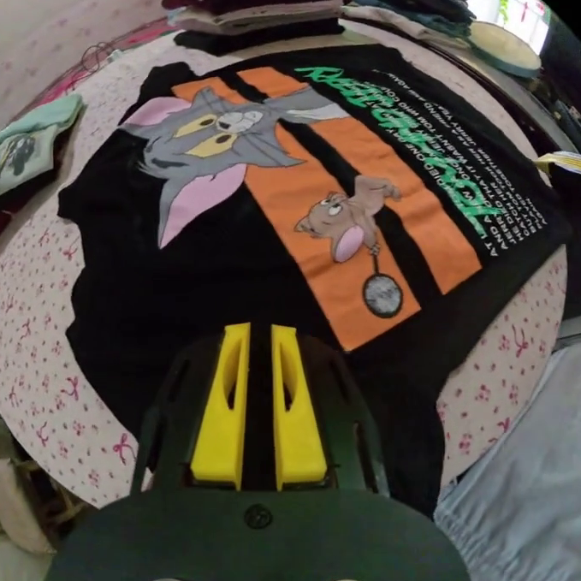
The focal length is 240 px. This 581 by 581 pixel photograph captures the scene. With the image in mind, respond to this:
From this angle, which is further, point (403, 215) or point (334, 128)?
point (334, 128)

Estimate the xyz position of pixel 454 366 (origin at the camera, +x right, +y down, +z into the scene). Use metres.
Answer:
(0.149, 0.061, 0.181)

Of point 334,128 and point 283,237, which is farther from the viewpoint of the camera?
point 334,128

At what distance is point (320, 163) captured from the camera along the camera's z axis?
10.00 inches

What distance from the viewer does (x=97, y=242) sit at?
0.214m

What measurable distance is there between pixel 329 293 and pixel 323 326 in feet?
0.094

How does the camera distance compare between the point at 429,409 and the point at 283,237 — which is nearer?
the point at 429,409

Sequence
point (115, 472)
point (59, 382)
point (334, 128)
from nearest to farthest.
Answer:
point (115, 472) → point (59, 382) → point (334, 128)

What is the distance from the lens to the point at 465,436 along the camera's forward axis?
16.7 cm

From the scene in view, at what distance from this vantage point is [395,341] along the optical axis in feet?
0.632

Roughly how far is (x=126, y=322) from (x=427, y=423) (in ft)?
0.955

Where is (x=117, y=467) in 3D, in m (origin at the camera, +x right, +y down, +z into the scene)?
(-0.169, 0.170, 0.153)

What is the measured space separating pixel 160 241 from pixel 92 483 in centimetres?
27.7

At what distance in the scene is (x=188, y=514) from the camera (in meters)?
0.035

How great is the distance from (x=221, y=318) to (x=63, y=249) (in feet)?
0.857

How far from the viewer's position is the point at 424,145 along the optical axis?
0.272 meters

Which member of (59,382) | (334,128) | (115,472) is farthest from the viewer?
(334,128)

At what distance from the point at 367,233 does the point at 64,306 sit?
0.347m

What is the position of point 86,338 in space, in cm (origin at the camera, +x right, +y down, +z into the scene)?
(-21.3, 4.3, 19.2)

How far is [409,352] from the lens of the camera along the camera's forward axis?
187 mm

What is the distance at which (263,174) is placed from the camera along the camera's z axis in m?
0.250

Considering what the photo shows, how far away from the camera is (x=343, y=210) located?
0.233 m

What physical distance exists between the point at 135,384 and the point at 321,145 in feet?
1.063
